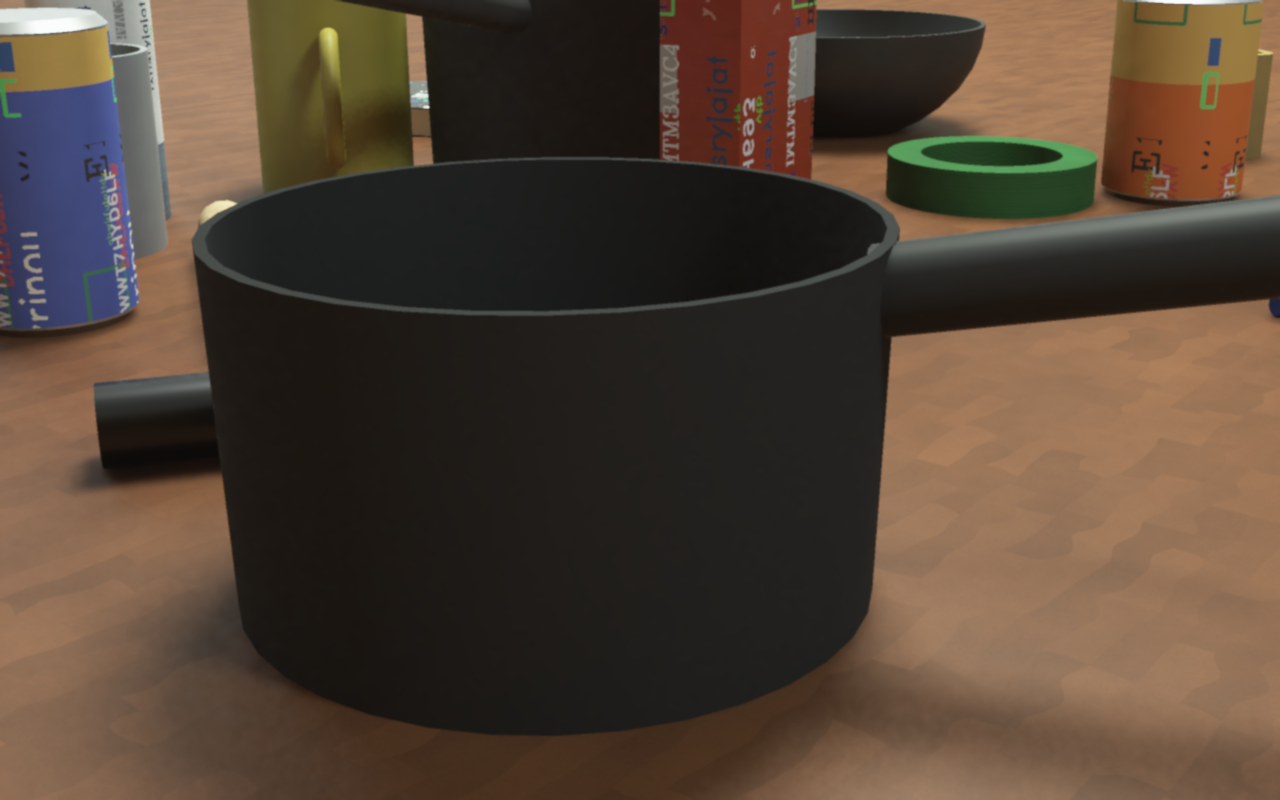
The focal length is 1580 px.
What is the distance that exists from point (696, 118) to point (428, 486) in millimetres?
432

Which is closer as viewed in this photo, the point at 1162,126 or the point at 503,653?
the point at 503,653

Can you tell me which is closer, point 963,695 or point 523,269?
point 963,695

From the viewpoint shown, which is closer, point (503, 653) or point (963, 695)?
point (503, 653)

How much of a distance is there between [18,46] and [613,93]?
1.038 feet

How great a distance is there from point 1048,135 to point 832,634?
76.0 centimetres

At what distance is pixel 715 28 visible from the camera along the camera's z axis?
707 mm

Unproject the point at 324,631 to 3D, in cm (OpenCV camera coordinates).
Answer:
(-7.0, 5.1, 35.0)

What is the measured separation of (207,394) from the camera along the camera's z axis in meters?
0.488

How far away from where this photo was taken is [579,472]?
32.1cm

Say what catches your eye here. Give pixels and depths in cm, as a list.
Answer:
- mug (329,89): 81.3 cm

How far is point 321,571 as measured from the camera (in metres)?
0.345

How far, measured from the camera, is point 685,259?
1.531 ft

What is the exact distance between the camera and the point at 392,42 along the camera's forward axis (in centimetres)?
86.2

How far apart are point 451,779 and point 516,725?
2.1cm

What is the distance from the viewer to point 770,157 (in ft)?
2.457

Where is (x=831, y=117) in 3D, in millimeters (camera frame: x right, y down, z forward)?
(124, -183, 1023)

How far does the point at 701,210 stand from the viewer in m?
0.460
